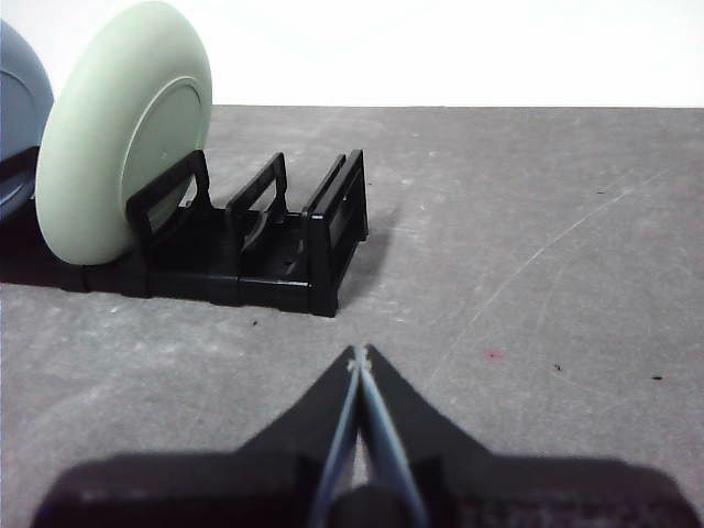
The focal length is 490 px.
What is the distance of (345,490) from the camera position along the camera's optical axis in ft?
0.347

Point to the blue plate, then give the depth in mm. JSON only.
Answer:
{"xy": [15, 120], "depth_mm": 422}

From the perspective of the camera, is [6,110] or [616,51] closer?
[6,110]

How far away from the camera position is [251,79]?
80.0 cm

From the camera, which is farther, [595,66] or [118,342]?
[595,66]

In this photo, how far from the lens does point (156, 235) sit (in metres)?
0.387

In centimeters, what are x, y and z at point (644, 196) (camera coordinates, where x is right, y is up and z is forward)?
(26.3, 6.2, 46.4)

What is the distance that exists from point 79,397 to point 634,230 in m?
0.423

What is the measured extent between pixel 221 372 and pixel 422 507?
0.259 meters

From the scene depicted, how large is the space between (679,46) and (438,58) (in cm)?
31.2

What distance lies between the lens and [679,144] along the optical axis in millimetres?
564

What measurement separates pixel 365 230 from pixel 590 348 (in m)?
0.203

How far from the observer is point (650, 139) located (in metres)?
0.582

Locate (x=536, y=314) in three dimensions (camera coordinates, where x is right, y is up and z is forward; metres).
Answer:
(0.117, -0.034, 0.332)

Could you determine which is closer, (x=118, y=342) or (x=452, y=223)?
(x=118, y=342)

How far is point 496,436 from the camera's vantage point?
25.4 centimetres

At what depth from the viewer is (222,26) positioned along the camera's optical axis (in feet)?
2.512

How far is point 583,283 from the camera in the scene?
1.171 feet
